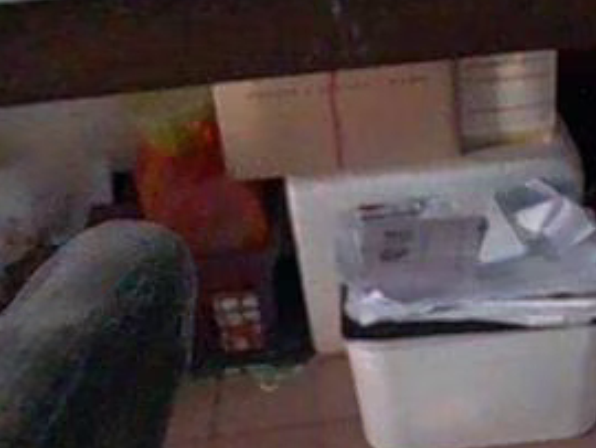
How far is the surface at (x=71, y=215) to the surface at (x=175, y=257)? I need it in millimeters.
1204 mm
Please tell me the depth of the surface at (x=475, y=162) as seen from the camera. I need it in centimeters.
112.1 cm
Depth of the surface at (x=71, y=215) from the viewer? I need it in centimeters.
126.7 cm
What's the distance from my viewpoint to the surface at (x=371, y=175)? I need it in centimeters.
112.5 cm
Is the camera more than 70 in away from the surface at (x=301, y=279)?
no
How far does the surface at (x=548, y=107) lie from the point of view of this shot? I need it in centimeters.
113.9 cm
